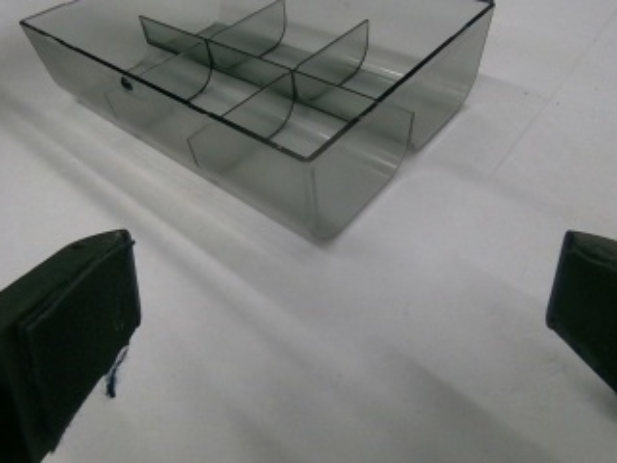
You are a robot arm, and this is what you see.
**Question:** From the camera's point of view, is pixel [216, 400] more than 30 centimeters away? Write 1 for yes and 0 for no.
**Answer:** 0

**Question:** Of pixel [367, 66] and pixel [162, 184], which has the smaller depth? Tell me briefly.
**Answer:** pixel [162, 184]

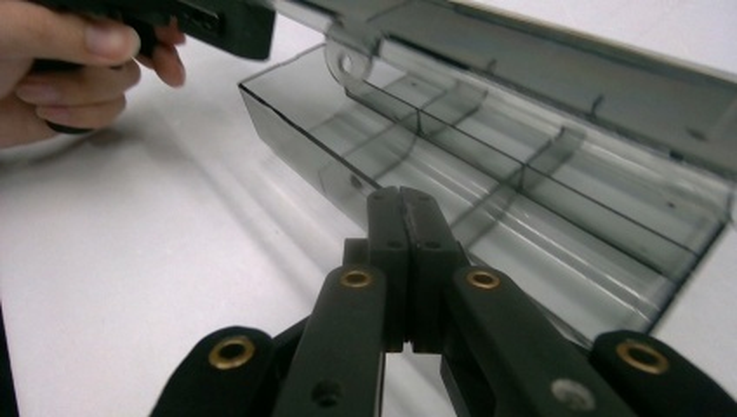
**Question:** From the camera's point of view, is pixel [348, 139] more than 10 centimeters away? Write 1 for yes and 0 for no.
**Answer:** 1

**Question:** Of pixel [298, 200] and pixel [291, 336], which has the smaller depth? Tell me briefly.
**Answer:** pixel [291, 336]

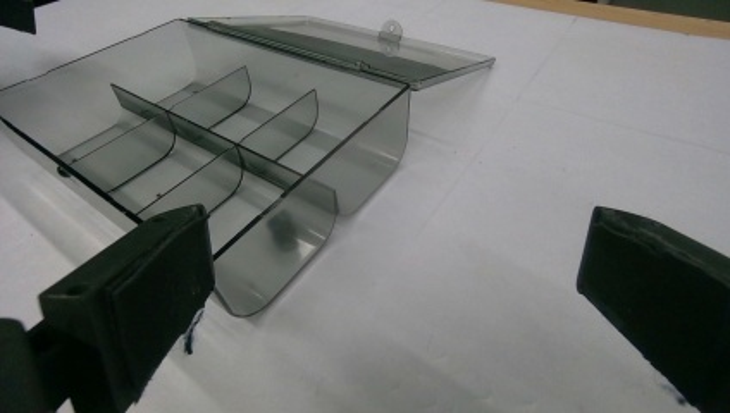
**Question:** From the camera's point of view, is pixel [498, 81] more than 60 centimeters away? Write 1 for yes and 0 for no.
**Answer:** 0

**Question:** Of pixel [593, 78] and pixel [68, 126], which has the smaller depth? Tell me briefly.
**Answer:** pixel [68, 126]

